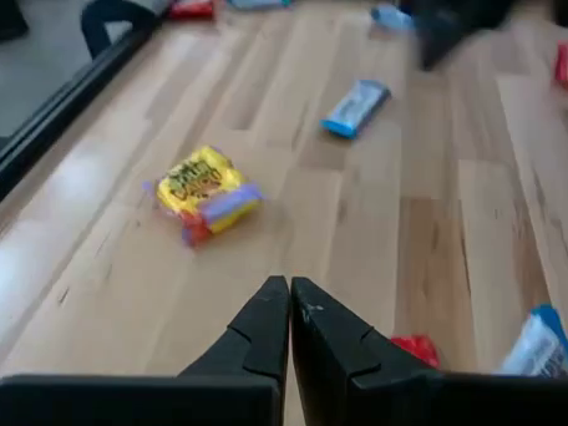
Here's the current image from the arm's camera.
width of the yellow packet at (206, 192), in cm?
6.0 centimeters.
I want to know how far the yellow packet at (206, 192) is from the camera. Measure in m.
0.297 meters.
